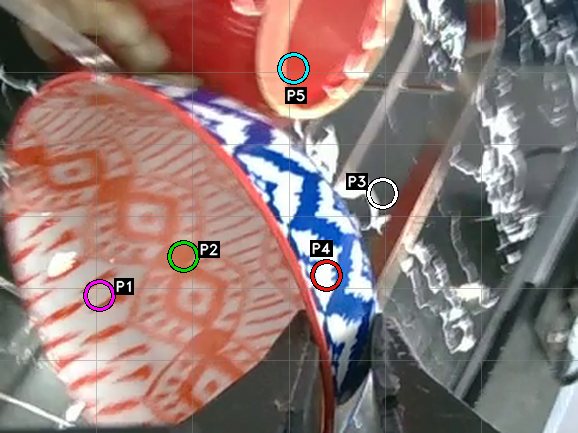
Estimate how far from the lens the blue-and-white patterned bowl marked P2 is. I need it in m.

0.180 m

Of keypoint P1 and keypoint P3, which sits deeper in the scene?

keypoint P3

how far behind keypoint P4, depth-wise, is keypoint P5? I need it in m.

0.053 m

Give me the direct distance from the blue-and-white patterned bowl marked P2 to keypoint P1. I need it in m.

0.030 m

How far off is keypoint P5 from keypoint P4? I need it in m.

0.074 m

